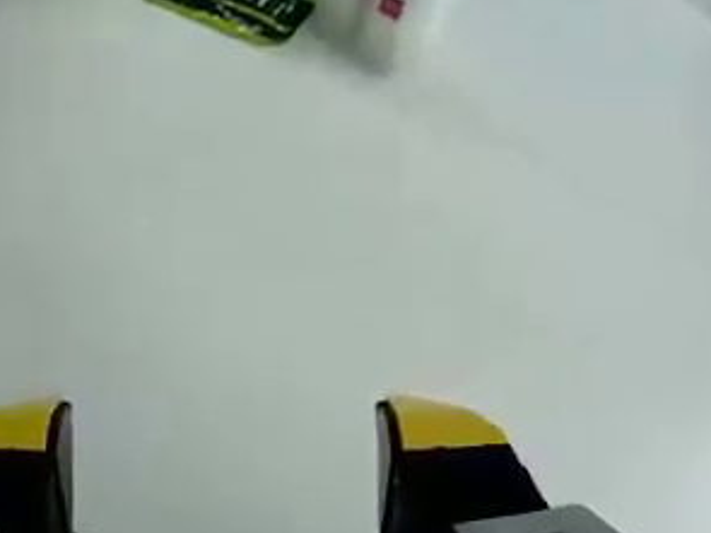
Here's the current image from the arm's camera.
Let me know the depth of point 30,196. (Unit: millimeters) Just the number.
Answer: 204
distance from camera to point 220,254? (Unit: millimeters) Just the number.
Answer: 225
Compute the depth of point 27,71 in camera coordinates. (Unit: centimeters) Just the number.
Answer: 24
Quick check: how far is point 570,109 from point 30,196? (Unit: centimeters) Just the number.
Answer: 40
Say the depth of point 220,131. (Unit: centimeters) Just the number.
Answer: 26
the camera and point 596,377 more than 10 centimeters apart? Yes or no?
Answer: Yes.
